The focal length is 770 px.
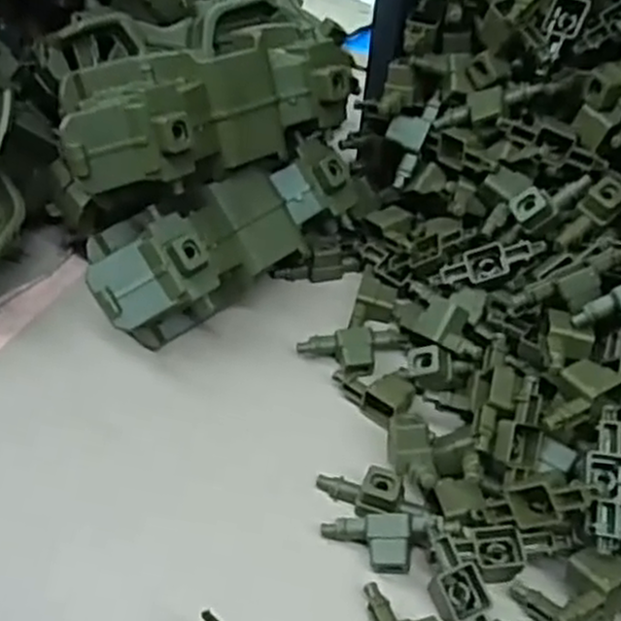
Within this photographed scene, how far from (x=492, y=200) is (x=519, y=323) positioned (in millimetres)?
81

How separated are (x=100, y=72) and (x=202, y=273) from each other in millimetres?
127

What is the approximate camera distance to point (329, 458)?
42.3cm

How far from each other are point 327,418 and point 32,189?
0.849 feet

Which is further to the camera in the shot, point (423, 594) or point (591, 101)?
point (591, 101)

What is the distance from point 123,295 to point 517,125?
0.248 m

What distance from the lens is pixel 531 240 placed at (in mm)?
453

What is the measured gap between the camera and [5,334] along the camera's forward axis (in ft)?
1.579

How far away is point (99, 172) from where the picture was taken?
0.407 metres

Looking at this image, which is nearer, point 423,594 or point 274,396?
point 423,594

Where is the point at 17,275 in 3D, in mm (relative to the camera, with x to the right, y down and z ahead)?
(-198, -23, 517)

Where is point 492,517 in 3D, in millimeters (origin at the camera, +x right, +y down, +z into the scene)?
(89, 102, 377)

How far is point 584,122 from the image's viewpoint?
17.94 inches

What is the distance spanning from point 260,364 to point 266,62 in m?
0.179

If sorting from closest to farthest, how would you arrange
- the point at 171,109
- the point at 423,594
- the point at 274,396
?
1. the point at 423,594
2. the point at 171,109
3. the point at 274,396

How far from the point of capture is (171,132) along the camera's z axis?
407 millimetres

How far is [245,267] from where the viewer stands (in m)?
0.468

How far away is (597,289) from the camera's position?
0.409 meters

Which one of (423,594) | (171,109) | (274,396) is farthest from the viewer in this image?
(274,396)

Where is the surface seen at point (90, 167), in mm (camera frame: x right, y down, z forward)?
(-115, -74, 402)

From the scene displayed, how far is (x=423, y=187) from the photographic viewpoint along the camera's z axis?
489 mm

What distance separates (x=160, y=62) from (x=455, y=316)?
0.216 metres
